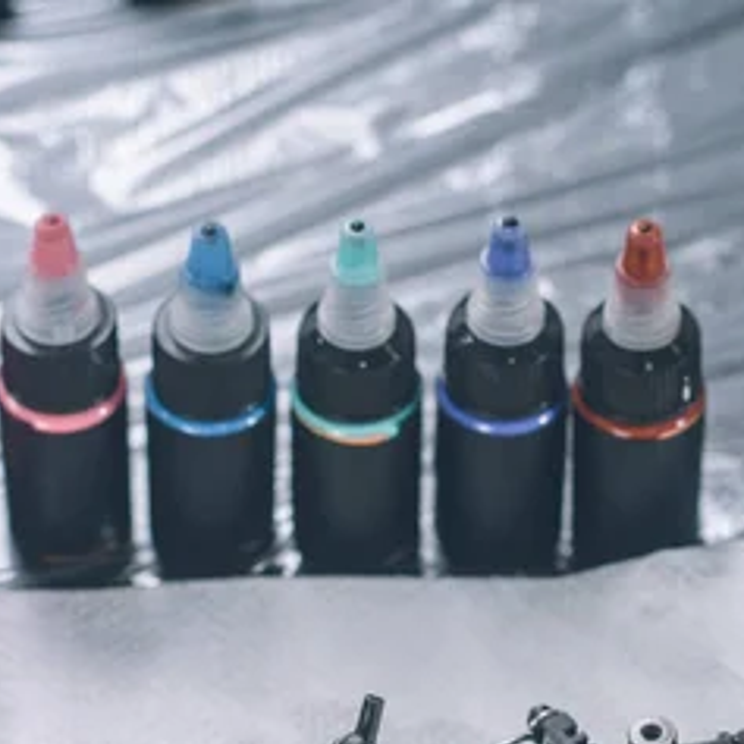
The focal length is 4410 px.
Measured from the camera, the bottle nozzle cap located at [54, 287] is 86.6 cm away.
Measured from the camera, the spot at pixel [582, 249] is 97.0 cm away.
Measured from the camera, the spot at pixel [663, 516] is 90.2 cm away.
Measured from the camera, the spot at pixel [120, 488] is 90.9 cm away.
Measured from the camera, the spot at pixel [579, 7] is 101.8 cm away.
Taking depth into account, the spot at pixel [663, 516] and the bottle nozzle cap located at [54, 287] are 13.5 cm apart.
